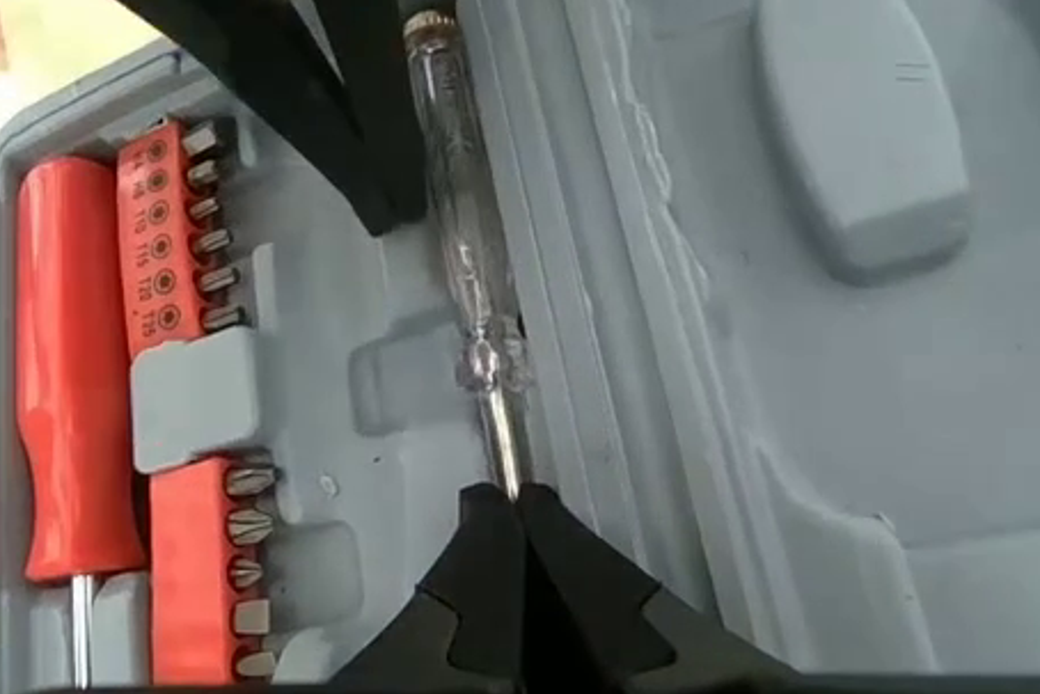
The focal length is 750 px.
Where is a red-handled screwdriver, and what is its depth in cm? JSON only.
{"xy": [69, 381], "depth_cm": 15.0}
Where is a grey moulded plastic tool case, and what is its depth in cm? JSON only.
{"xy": [915, 401], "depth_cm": 11.7}
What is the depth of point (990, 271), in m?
0.116
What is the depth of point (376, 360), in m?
0.138
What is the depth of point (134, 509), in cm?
15.2
